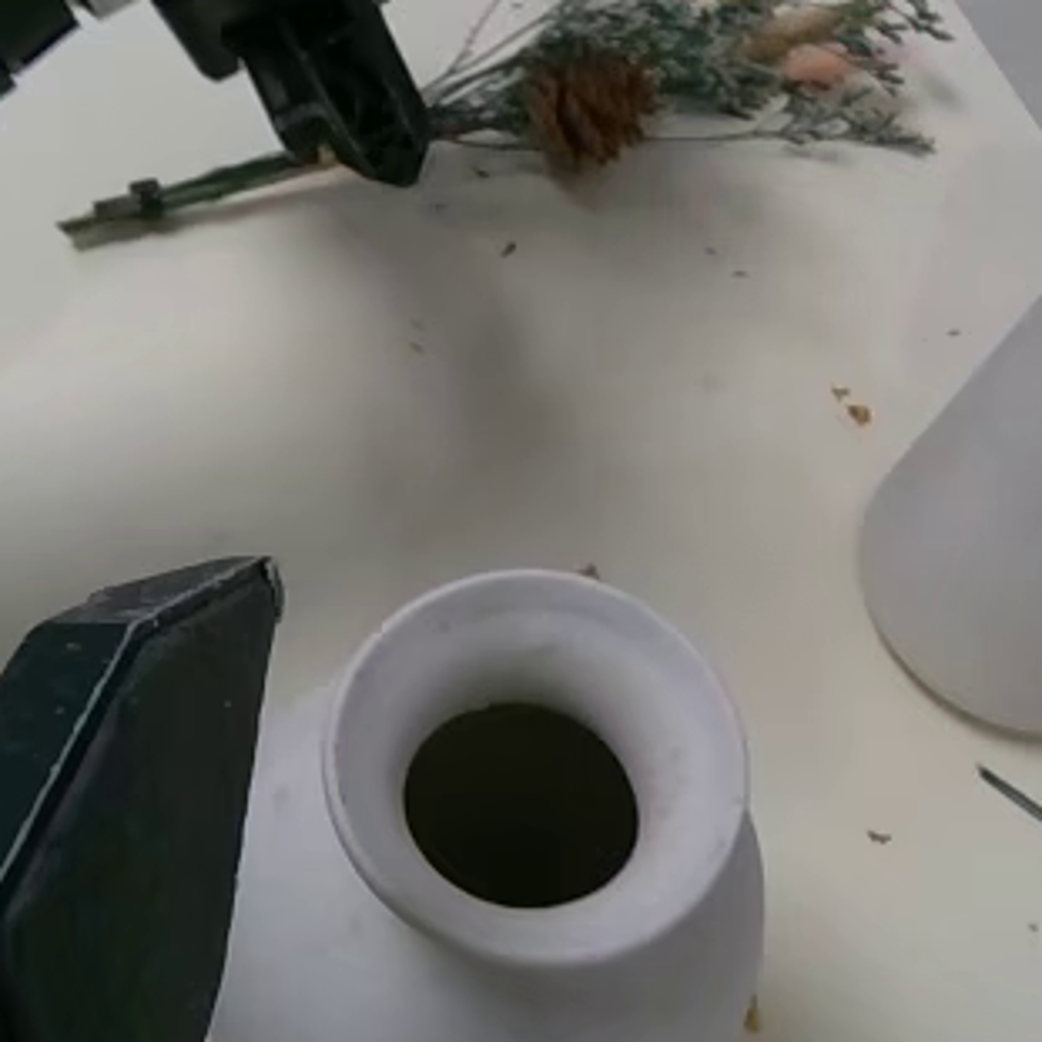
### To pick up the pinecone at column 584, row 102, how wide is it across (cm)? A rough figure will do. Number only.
4

